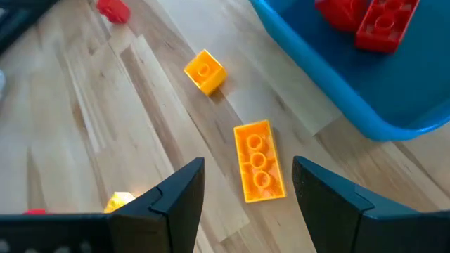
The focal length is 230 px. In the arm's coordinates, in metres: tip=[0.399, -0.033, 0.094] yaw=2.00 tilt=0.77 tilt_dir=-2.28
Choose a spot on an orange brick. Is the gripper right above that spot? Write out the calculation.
Orange brick: at (259, 169)
Where the gripper would land: (281, 181)
Offset right in the image ≈ -0.017 m
Offset up in the image ≈ 0.011 m
Image right, in the arm's axes = (cos(yaw), sin(yaw)) = (cos(2.00), sin(2.00)) = (-0.416, 0.909)
Image up, in the arm's axes = (-sin(yaw), cos(yaw)) = (-0.909, -0.416)
Move = offset right × image right + offset up × image up = -0.017 × (-0.416, 0.909) + 0.011 × (-0.909, -0.416) = (-0.003, -0.020) m
New position = tip + move = (0.399, -0.033) + (-0.003, -0.020) = (0.396, -0.053) m
Distance to move = √((-0.003)² + (-0.020)²) = 0.02022 m
Lined up (within 0.02 m)? 0.02022 ≥ 0.02, so no
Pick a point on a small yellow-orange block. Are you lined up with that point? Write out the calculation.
Small yellow-orange block: at (204, 72)
Where the gripper would land: (281, 181)
Offset right in the image ≈ -0.071 m
Offset up in the image ≈ 0.115 m
Image right, in the arm's axes = (cos(yaw), sin(yaw)) = (cos(2.00), sin(2.00)) = (-0.416, 0.909)
Image up, in the arm's axes = (-sin(yaw), cos(yaw)) = (-0.909, -0.416)
Move = offset right × image right + offset up × image up = -0.071 × (-0.416, 0.909) + 0.115 × (-0.909, -0.416) = (-0.075, -0.112) m
New position = tip + move = (0.399, -0.033) + (-0.075, -0.112) = (0.324, -0.145) m
Distance to move = √((-0.075)² + (-0.112)²) = 0.135 m
Lined up (within 0.02 m)? 0.135 ≥ 0.02, so no
